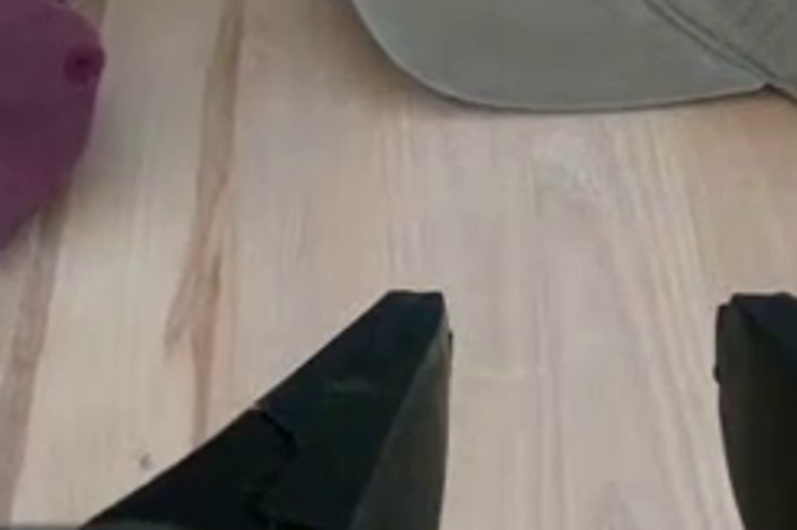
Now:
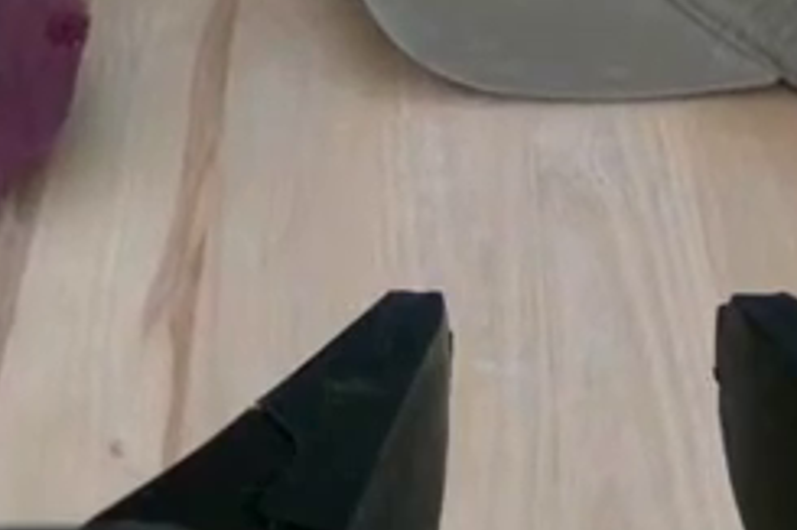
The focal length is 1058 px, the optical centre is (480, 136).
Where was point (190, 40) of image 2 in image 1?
[199, 64]
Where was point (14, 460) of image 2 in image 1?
[50, 476]
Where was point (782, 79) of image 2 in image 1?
[769, 85]
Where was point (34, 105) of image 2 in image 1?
[54, 137]
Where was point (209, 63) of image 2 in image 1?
[218, 86]
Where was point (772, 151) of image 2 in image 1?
[760, 155]
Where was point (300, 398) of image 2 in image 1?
on the gripper
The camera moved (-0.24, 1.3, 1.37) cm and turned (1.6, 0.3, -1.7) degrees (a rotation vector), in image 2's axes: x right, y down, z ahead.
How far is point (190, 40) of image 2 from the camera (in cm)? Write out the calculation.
Match in image 1: (199, 64)
Lens distortion: small
Corrected for the turn = (199, 64) rotated by (-1.6, -0.3, 1.7) degrees = (195, 85)
Shift in y = 85 - 40 = 45 px
Pixels from centre = 85 - 136 = -51 px
Depth = (focal length * move down - pixels from centre * move ahead) / shift = (1058 * 1.3 - (-51) * 1.37) / 45 = (1375.4 - (-69.87)) / 45 = 1445.27 / 45 = 32.1 cm
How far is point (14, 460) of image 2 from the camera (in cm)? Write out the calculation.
Match in image 1: (50, 476)
Lens distortion: small
Corrected for the turn = (50, 476) rotated by (-1.6, -0.3, 1.7) degrees = (29, 496)
Shift in y = 496 - 460 = 36 px
Pixels from centre = 496 - 136 = 360 px
Depth = (focal length * move down - pixels from centre * move ahead) / shift = (1058 * 1.3 - 360 * 1.37) / 36 = (1375.4 - 493.2) / 36 = 882.2 / 36 = 24.5 cm
